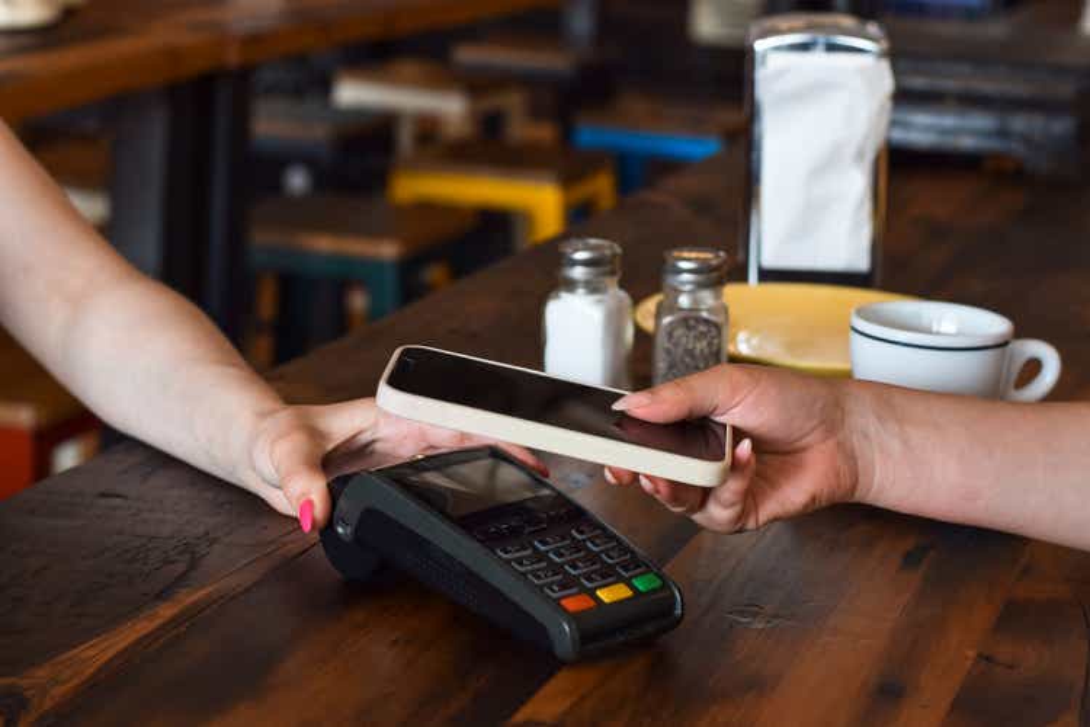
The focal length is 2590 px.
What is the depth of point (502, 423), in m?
1.11
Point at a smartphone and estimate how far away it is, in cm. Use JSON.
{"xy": [548, 416], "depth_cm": 111.8}
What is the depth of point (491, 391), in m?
1.13
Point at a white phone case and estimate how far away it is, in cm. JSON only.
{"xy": [548, 434], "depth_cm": 110.6}
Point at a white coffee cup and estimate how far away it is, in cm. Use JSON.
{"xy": [948, 351], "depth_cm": 127.2}
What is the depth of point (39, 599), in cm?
110.5
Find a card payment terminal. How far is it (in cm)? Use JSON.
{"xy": [502, 550], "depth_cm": 108.4}
